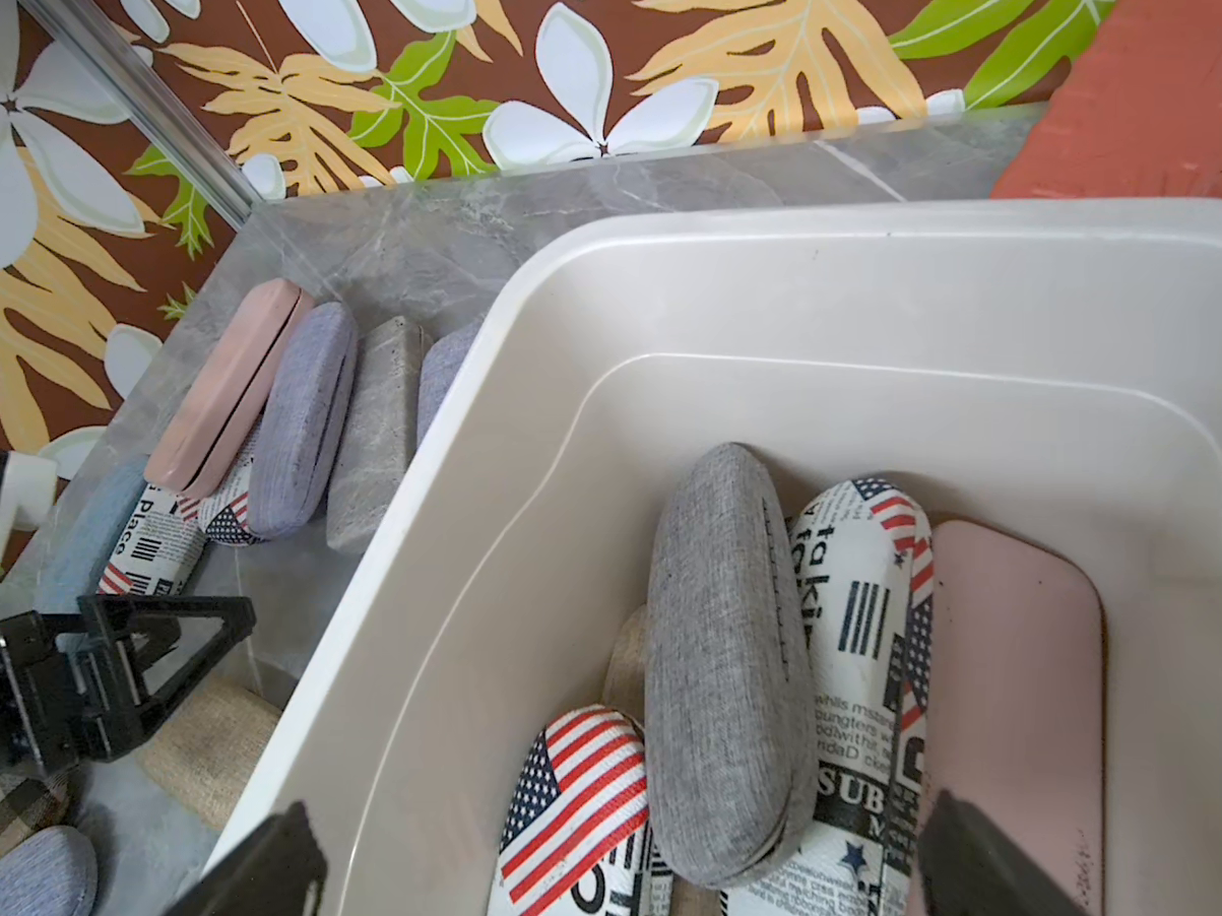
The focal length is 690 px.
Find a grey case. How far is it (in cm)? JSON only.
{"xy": [725, 668], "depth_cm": 21.0}
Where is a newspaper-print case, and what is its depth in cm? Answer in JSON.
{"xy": [577, 891], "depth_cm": 22.9}
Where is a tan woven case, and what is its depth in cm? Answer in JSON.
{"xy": [213, 742], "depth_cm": 38.4}
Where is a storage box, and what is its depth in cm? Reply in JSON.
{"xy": [894, 220], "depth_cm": 19.2}
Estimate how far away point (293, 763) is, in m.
0.179
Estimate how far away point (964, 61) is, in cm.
44.6
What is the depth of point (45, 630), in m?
0.298
